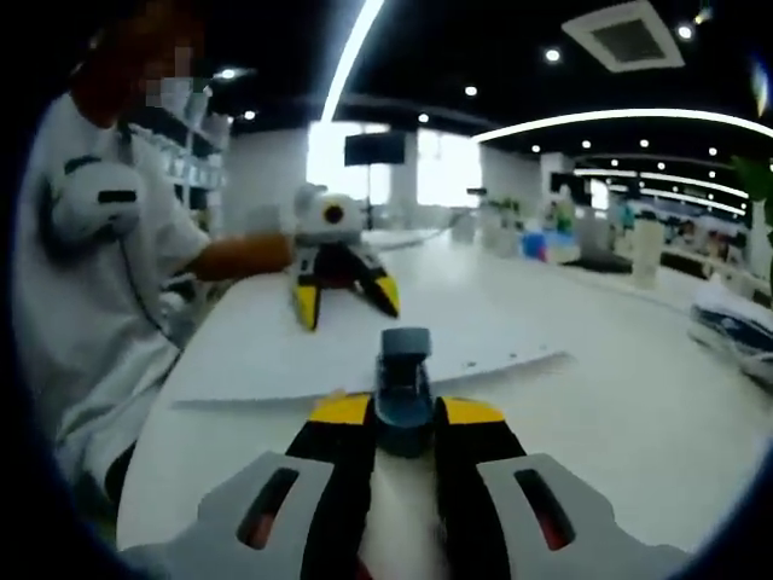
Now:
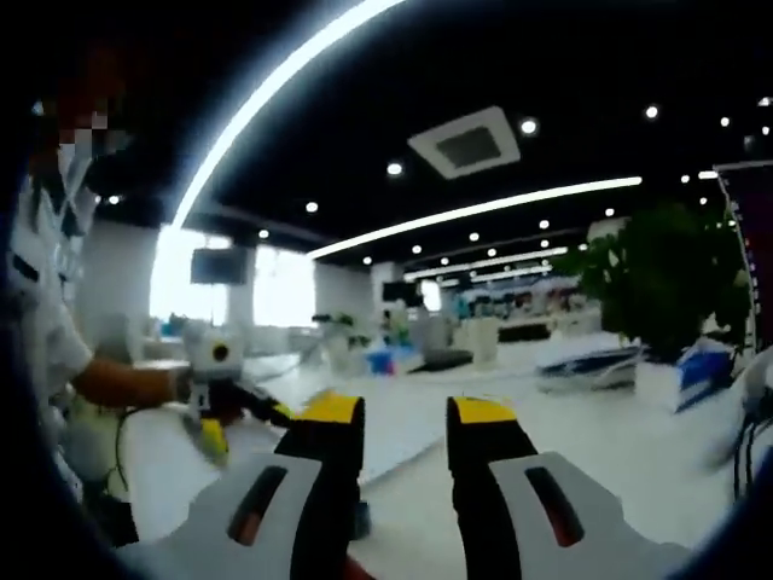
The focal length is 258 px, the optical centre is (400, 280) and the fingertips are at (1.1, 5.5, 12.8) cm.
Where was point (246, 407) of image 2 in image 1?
[358, 279]
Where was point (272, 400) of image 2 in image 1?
[382, 271]
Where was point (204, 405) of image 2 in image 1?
[307, 270]
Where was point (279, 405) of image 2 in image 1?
[385, 278]
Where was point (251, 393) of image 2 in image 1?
[361, 260]
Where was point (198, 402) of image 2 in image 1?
[301, 267]
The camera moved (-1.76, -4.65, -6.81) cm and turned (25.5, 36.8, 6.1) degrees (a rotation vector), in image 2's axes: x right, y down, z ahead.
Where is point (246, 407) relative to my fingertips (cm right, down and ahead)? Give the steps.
Same point in image 1: (358, 279)
Lens distortion: too large to triangulate
Depth by eye ≈ 25.8 cm
Right of the camera ≈ -19.8 cm
Down from the camera ≈ 16.4 cm
Offset = (right, down, depth) − fingertips = (-19.8, 16.4, 25.8) − (1.1, 5.5, 12.8) = (-20.9, 10.9, 13.0) cm
Would the fingertips close on that exact spot? no
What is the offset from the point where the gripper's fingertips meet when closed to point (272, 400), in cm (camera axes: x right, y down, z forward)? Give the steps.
Same point in image 1: (382, 271)
Lens distortion: too large to triangulate
Depth by eye ≈ 26.7 cm
Right of the camera ≈ -16.1 cm
Down from the camera ≈ 15.0 cm
Offset = (right, down, depth) − fingertips = (-16.1, 15.0, 26.7) − (1.1, 5.5, 12.8) = (-17.2, 9.5, 13.9) cm
Would the fingertips close on that exact spot? no
